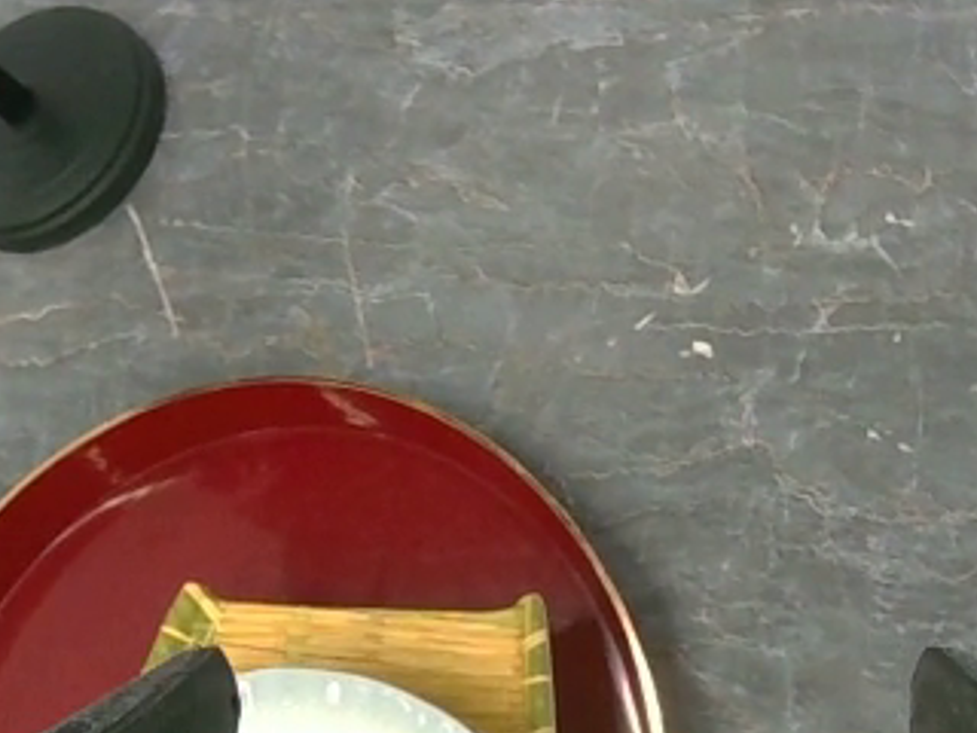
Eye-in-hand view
Is it a move to the right to line the TCP up with the red plate located at (276, 487)?
(A) No (B) Yes
A
Does the TCP fall short of the red plate located at (276, 487) after 80 mm along its heading?
(A) No (B) Yes
B
